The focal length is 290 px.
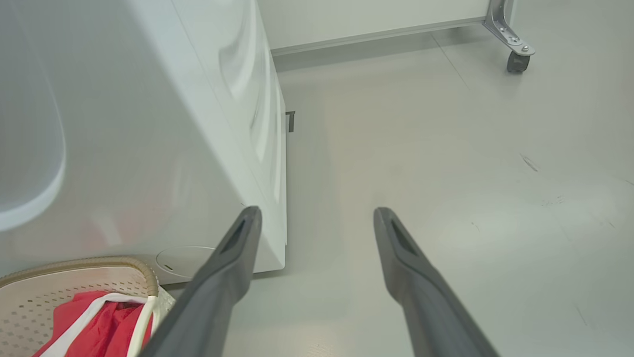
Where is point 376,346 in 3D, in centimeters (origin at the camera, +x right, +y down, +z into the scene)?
(7.6, 21.5, 34.9)

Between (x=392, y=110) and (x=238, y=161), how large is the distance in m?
0.50

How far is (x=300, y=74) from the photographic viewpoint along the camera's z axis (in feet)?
2.95

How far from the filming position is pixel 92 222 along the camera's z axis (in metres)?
0.29

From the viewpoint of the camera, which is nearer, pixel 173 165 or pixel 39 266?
pixel 173 165

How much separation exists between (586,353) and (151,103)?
514 mm

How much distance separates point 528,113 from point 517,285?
40.5cm

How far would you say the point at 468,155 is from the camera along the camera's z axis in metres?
0.57

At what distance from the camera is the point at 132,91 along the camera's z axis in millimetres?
194

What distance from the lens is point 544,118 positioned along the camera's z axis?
0.61 meters

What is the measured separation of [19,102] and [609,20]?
1286 millimetres

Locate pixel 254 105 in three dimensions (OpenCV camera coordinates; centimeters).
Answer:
(-8.7, -10.0, 40.4)

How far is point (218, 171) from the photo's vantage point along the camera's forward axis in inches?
10.10

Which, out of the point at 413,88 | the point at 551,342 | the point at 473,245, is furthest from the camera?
the point at 413,88

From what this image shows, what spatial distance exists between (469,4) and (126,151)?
2.867 feet

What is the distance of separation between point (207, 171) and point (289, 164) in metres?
0.37

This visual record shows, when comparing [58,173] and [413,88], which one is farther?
[413,88]

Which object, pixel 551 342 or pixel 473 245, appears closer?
pixel 551 342

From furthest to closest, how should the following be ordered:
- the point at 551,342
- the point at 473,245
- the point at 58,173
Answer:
the point at 473,245, the point at 551,342, the point at 58,173

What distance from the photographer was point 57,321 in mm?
343

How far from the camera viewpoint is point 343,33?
79.8cm

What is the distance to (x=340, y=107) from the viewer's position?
744 millimetres

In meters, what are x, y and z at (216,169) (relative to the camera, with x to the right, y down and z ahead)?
(-0.090, -0.008, 0.254)
